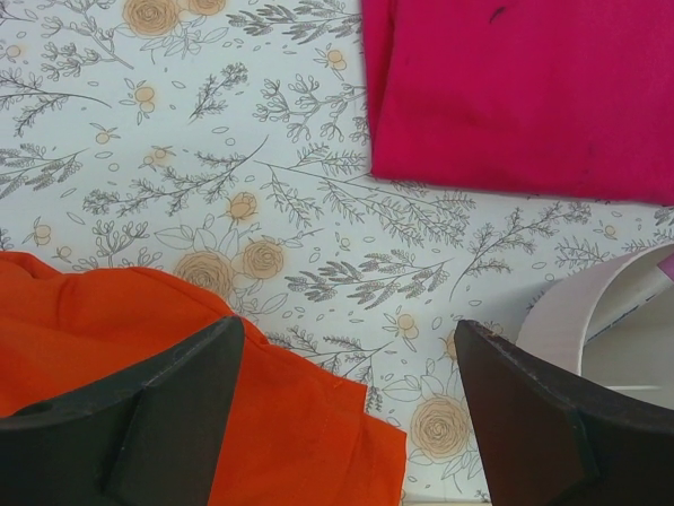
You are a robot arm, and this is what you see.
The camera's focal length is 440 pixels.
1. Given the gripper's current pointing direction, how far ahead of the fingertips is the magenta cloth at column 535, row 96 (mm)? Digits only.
220
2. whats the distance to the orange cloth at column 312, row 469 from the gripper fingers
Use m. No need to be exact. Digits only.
0.12
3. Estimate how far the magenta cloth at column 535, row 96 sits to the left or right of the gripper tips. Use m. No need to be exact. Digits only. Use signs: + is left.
-0.13
